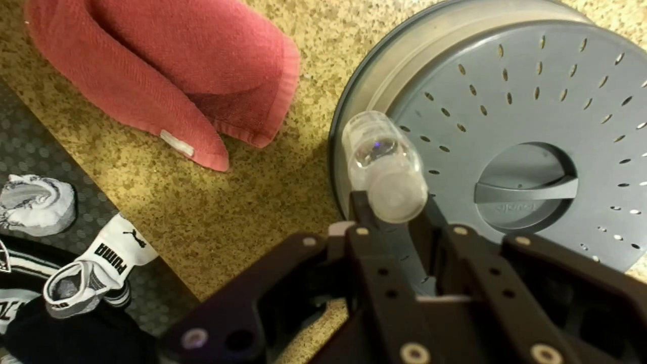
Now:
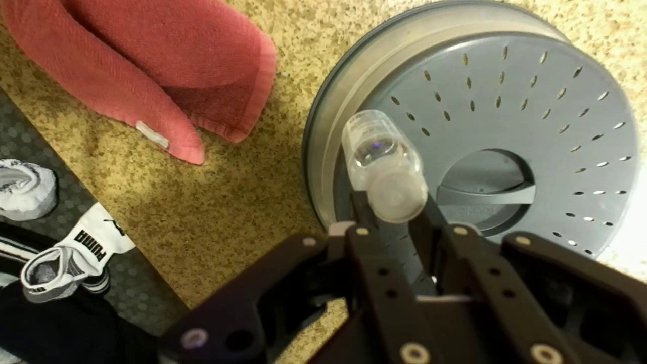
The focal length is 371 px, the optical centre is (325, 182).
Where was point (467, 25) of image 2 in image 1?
[498, 16]
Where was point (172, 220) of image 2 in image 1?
[197, 230]
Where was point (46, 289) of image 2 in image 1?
[69, 304]
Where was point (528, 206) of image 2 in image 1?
[571, 201]
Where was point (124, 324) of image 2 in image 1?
[145, 337]
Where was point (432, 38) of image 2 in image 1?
[463, 31]
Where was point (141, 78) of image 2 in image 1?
[166, 85]
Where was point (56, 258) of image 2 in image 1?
[78, 272]
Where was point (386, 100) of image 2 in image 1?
[419, 96]
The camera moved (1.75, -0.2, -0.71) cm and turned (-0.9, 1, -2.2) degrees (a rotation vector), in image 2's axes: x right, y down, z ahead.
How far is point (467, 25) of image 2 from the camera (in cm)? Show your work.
Same point in image 1: (498, 16)
Lens distortion: small
With the camera's turn undone = (498, 16) rotated by (0.9, -1, 2.2) degrees = (498, 17)
Shift in x = 498 - 467 = 31 px
Pixels from centre = 498 - 325 = 173 px
Depth = (focal length · move right - pixels from centre · move ahead) / shift = (371 · 1.75 - 173 · (-0.71)) / 31 = (649.25 - (-122.83)) / 31 = 772.08 / 31 = 24.9 cm
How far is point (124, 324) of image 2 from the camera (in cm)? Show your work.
Same point in image 1: (145, 337)
Lens distortion: small
With the camera's turn undone = (145, 337) rotated by (0.9, -1, 2.2) degrees = (132, 324)
Shift in x = 132 - 124 = 8 px, too small to triangulate
Depth by eye ≈ 60.1 cm
